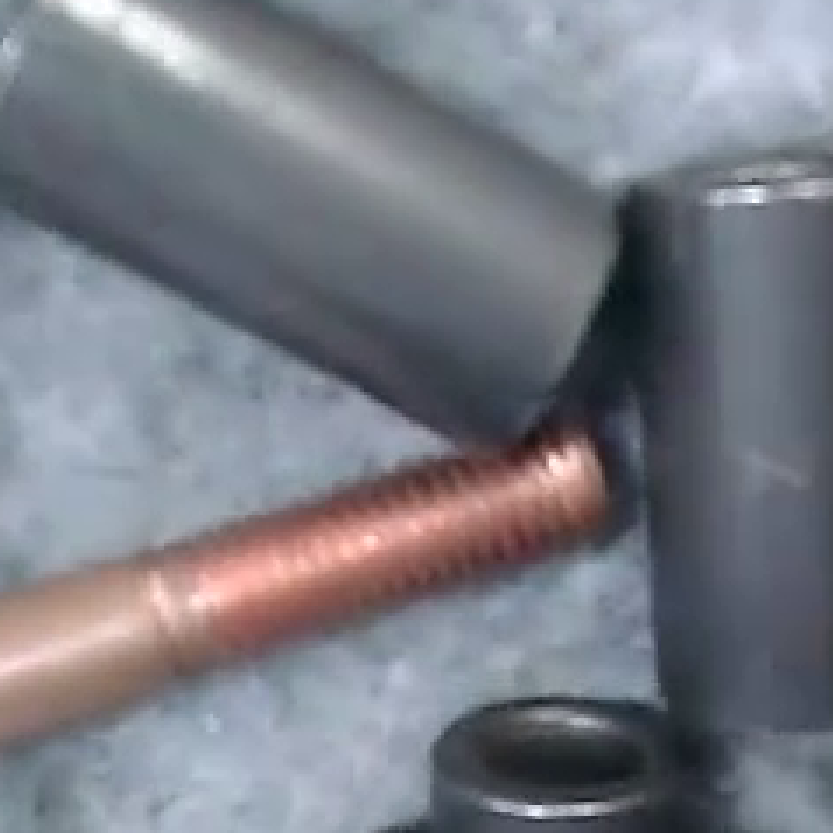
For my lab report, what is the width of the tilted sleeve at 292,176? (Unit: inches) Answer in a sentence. Measured across, the tilted sleeve at 292,176 comes to 0.8 in.
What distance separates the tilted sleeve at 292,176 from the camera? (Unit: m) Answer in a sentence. Measured from the camera, the tilted sleeve at 292,176 is 0.098 m away.
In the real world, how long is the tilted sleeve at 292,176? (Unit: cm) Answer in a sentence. The length of the tilted sleeve at 292,176 is about 3.9 cm.
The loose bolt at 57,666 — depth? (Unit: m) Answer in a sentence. The distance from the camera to the loose bolt at 57,666 is 0.112 m.
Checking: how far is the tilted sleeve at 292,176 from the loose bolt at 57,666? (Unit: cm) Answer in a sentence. Taking depth into account, the tilted sleeve at 292,176 and the loose bolt at 57,666 are 3.9 cm apart.
